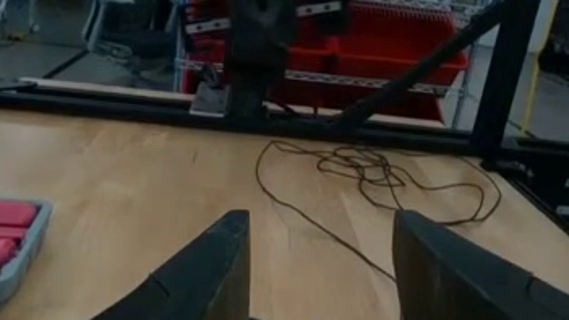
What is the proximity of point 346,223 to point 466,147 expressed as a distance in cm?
34.1

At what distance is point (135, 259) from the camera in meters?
0.432

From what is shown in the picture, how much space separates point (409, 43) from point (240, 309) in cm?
217.5

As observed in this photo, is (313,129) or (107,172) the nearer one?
(107,172)

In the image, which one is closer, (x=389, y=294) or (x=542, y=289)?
(x=542, y=289)

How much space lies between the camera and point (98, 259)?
0.425m

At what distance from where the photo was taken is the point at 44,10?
471.0cm

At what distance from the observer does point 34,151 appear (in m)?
0.610

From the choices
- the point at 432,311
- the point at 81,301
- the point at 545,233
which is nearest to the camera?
the point at 432,311

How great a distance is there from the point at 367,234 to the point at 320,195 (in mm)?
91

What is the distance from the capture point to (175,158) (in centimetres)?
64.4

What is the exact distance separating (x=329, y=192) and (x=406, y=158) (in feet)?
0.628

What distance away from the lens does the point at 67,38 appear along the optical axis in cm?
452.0

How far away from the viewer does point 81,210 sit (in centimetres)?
49.6

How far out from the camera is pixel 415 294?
3.76 inches

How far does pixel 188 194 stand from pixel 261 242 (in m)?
0.115

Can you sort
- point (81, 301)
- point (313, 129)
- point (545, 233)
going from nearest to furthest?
point (81, 301), point (545, 233), point (313, 129)

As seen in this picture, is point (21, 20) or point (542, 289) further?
point (21, 20)

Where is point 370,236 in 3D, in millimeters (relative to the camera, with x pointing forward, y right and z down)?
(522, 85, 75)

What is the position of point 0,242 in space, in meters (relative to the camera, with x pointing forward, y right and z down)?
(0.379, -0.206, 0.060)

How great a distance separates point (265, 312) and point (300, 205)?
18.8 cm

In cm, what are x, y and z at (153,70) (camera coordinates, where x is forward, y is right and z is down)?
(322.9, -81.2, -55.3)

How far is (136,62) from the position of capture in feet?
10.623
